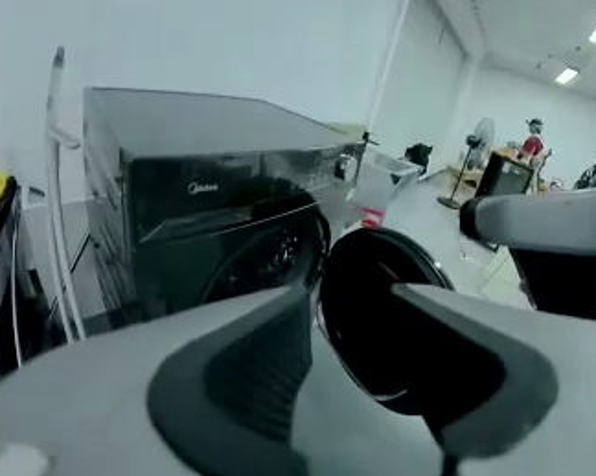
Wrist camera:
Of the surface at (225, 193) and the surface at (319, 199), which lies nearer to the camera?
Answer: The surface at (225, 193)
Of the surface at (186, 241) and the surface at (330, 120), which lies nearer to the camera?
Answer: The surface at (186, 241)
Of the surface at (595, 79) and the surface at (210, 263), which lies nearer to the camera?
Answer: The surface at (210, 263)
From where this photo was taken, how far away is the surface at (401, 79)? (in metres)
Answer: 2.379 metres
